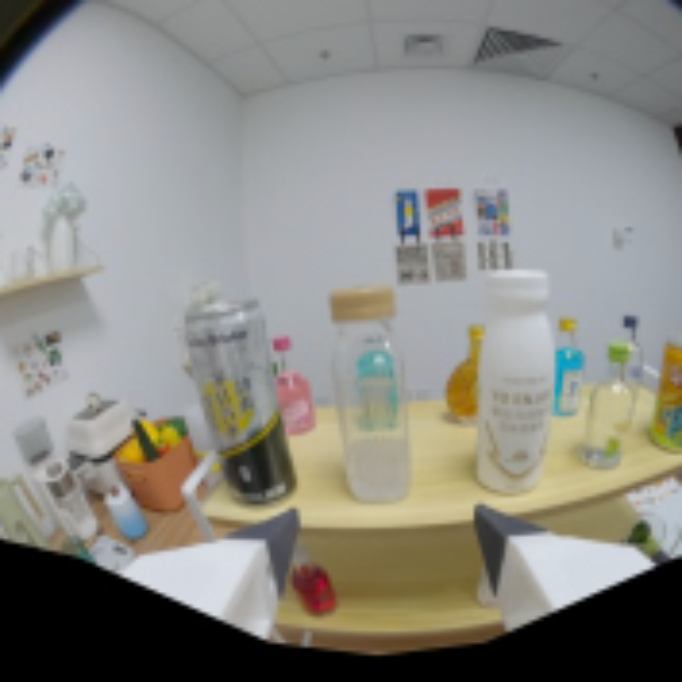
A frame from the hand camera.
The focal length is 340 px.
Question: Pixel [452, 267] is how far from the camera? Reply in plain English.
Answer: From the viewpoint of this photo, pixel [452, 267] is 1.896 meters away.

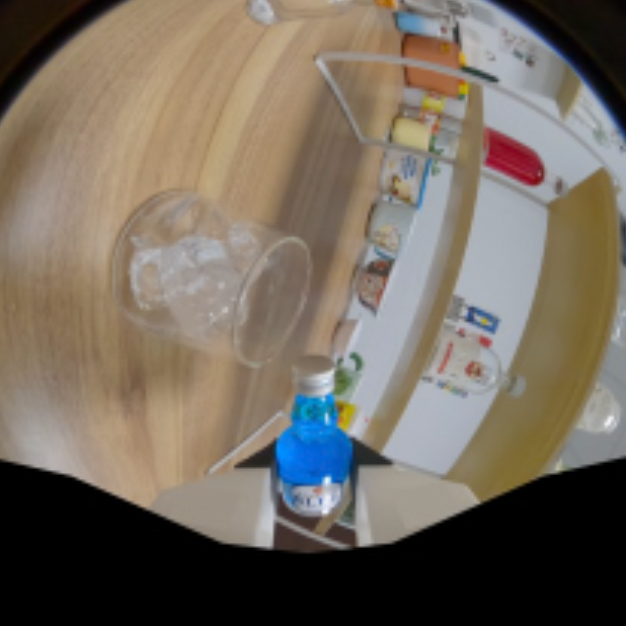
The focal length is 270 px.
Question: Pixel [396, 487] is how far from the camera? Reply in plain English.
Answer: From the viewpoint of this photo, pixel [396, 487] is 0.076 meters away.

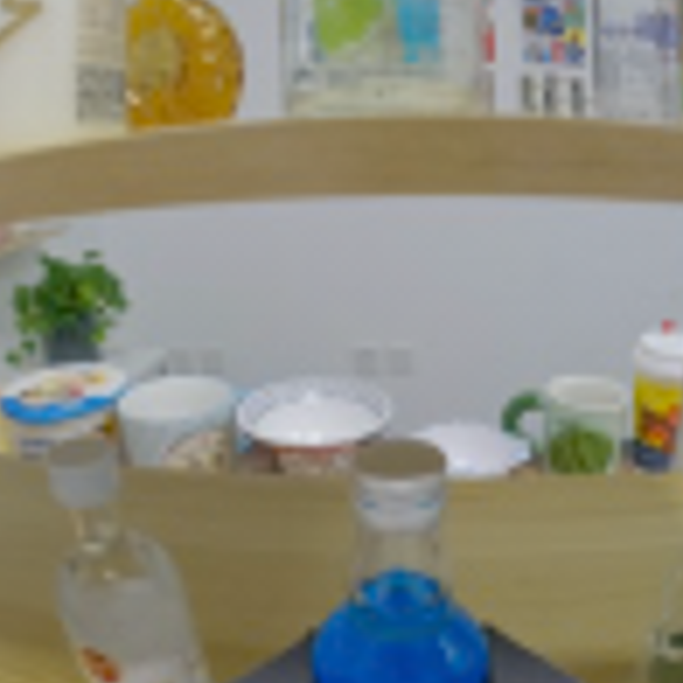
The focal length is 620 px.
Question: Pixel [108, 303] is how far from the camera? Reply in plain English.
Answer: From the viewpoint of this photo, pixel [108, 303] is 1.400 meters away.

